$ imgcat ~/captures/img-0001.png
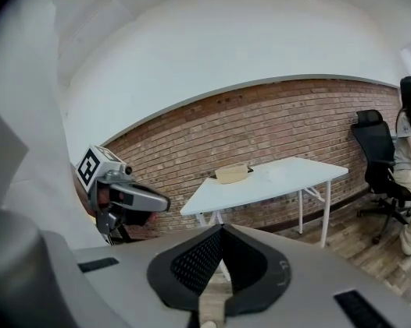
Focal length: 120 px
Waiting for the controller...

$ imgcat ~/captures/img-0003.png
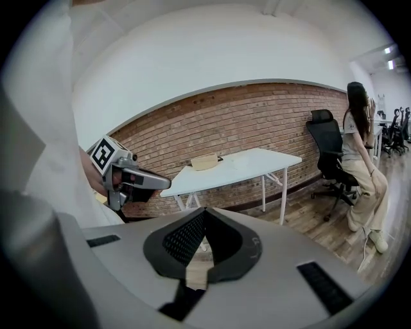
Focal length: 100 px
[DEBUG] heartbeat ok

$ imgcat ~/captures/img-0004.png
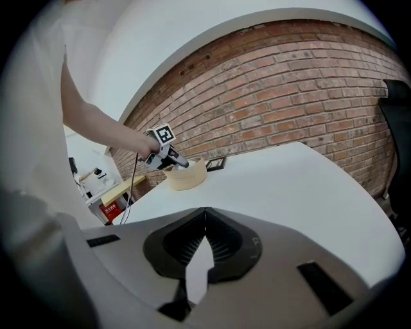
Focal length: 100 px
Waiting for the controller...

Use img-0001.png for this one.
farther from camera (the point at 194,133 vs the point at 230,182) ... the point at 194,133
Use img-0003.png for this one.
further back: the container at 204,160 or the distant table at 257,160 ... the container
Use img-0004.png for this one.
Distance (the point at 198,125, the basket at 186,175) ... 14.6 in
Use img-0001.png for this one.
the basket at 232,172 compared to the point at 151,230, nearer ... the basket at 232,172
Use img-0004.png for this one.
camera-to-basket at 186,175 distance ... 14.0 in
